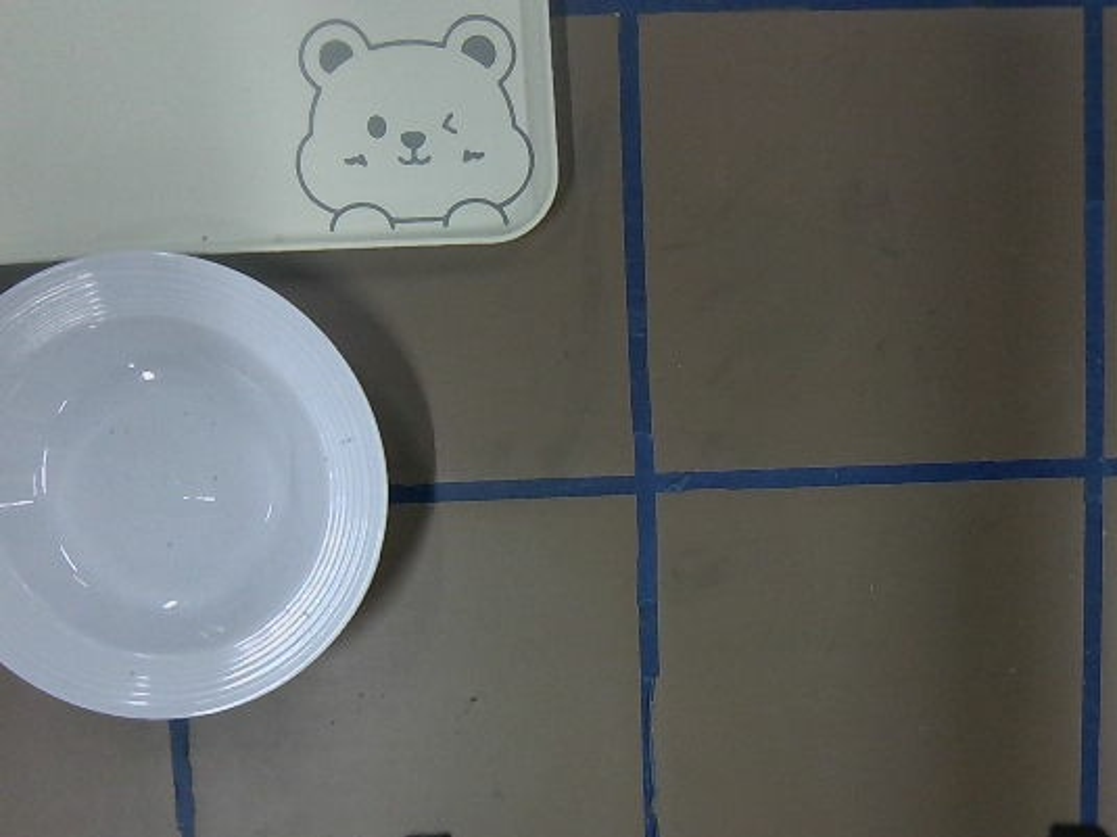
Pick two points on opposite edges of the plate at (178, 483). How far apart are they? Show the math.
True size ≈ 21.9 cm
Edges: (194, 259), (194, 716)
Apparent size = 716 - 259 = 457 px
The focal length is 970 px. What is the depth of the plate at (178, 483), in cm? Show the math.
Distance = focal length * true size / apparent size = 970 * 21.9 / 457 = 46.5 cm
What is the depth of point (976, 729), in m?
0.522
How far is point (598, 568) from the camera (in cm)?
50.5
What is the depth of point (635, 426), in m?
0.500
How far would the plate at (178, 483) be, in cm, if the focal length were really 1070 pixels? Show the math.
Distance = focal length * true size / apparent size = 1070 * 21.9 / 457 = 51.3 cm
